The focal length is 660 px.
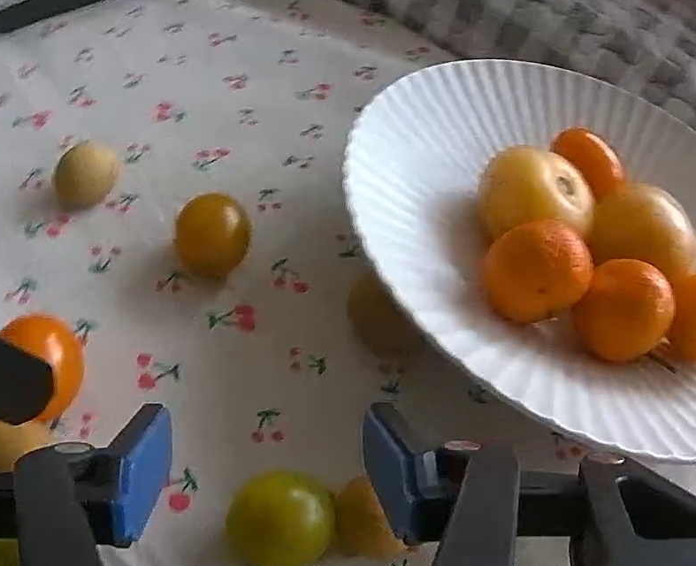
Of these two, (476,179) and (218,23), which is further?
(218,23)

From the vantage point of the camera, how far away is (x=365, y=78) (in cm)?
34.2

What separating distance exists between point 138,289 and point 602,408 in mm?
165

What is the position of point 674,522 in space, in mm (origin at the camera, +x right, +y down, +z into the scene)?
(44, 31, 75)

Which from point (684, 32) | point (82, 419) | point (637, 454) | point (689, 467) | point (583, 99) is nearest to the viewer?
point (637, 454)

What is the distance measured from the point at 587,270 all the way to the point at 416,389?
0.232ft

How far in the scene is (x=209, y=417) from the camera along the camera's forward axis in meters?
0.203

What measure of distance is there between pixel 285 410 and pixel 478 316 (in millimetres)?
71

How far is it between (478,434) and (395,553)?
55mm

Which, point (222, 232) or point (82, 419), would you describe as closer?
point (82, 419)

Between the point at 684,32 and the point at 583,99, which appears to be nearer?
the point at 583,99

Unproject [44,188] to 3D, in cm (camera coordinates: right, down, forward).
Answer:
(-12.7, -4.0, 25.5)

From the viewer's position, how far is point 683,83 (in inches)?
12.40

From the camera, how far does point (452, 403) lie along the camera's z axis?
22.3cm

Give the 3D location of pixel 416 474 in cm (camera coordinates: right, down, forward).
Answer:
(1.1, 2.9, 9.8)

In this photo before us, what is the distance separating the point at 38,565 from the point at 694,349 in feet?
0.726

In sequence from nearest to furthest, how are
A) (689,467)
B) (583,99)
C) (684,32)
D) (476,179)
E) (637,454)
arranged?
1. (637,454)
2. (689,467)
3. (476,179)
4. (583,99)
5. (684,32)

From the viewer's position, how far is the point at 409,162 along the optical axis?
0.256m

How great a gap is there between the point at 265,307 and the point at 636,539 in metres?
0.181

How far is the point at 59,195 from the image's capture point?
0.248m

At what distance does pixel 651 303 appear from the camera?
0.209 metres

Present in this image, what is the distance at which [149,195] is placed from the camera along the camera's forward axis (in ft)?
0.862

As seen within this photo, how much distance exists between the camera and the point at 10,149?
10.52 inches
